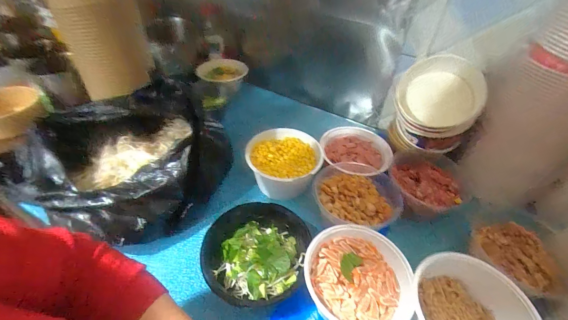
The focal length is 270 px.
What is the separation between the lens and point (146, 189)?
47.2 cm

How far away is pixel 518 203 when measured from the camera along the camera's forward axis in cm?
57.1

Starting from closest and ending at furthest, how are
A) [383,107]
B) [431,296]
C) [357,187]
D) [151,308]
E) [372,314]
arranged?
[151,308]
[372,314]
[431,296]
[357,187]
[383,107]

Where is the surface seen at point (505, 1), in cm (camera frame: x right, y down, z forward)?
(48.2, -34.5, 59.4)

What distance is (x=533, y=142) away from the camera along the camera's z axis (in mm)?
550

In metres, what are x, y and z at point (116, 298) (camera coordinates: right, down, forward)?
(-0.160, 0.133, 0.262)

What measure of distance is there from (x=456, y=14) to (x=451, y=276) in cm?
58.0

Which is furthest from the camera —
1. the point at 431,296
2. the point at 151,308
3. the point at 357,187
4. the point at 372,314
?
the point at 357,187

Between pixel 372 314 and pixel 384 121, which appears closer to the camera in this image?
pixel 372 314

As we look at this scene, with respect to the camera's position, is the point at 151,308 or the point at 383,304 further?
the point at 383,304

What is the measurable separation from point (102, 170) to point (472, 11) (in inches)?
35.44

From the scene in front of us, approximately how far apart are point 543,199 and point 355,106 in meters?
0.54

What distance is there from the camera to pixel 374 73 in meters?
0.90

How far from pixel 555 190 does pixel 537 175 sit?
0.129 feet

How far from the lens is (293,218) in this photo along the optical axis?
553 millimetres

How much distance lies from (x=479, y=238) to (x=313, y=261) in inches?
12.70

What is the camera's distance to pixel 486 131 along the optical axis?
590 mm

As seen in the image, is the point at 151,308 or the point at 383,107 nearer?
the point at 151,308

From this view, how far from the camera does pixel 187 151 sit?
48.8 centimetres

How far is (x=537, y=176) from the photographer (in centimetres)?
55.2

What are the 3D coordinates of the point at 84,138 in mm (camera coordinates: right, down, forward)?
(-450, -48, 617)

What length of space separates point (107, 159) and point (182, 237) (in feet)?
0.83

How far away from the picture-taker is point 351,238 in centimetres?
48.8
